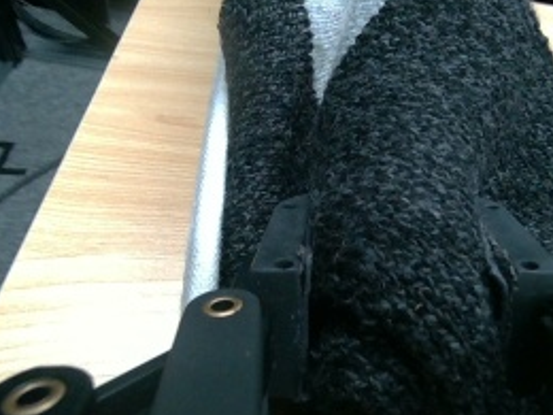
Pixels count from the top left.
[request] Is the surface at [222, 403] farther from the camera than the surface at [271, 303]?
A) Yes
B) No
[reply] B
[request] Any idea how far the surface at [247, 333] is from the surface at [271, 303]?
[reply] 1.1 cm
[request] What's the distance to the surface at [247, 318] from the camera position?
A) 3.8 cm
B) 7.2 cm
[reply] B
[request] How far back from the lens is the surface at [247, 333]?
A) 11.8 cm
B) 4.0 cm
C) 6.8 cm
D) 2.3 cm
[reply] C
